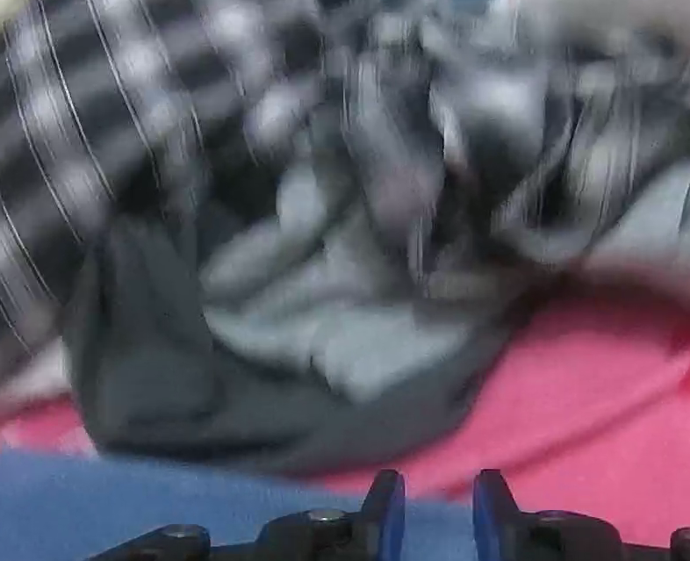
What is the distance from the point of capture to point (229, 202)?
380mm

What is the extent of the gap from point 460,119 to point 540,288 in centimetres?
10.7

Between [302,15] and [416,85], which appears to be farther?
[302,15]

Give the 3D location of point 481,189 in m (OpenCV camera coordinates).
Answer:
(0.064, -0.044, 0.301)

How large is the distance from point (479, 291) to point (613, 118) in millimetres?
112

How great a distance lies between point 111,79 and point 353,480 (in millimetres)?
291

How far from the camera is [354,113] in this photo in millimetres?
319

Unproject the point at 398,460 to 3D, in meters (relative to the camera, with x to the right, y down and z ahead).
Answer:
(0.021, 0.074, 0.259)

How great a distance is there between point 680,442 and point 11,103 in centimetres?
42.8

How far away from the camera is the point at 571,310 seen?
1.064 feet

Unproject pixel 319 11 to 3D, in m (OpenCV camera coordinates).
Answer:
(-0.023, -0.193, 0.441)

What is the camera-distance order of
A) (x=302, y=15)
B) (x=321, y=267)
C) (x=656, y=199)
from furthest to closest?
(x=302, y=15)
(x=321, y=267)
(x=656, y=199)

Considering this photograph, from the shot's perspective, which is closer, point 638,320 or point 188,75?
point 638,320

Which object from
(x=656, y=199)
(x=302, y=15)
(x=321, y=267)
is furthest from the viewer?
(x=302, y=15)

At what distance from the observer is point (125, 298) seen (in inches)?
13.56

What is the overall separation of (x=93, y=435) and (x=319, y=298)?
0.459 feet

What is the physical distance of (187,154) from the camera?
0.379 meters

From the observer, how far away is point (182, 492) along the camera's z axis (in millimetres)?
197

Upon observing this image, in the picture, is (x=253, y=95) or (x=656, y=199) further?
(x=253, y=95)

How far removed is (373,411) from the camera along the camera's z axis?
0.279m

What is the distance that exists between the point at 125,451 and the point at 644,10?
414 mm

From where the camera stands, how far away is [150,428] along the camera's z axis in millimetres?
291

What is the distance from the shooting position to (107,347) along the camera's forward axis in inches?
13.45
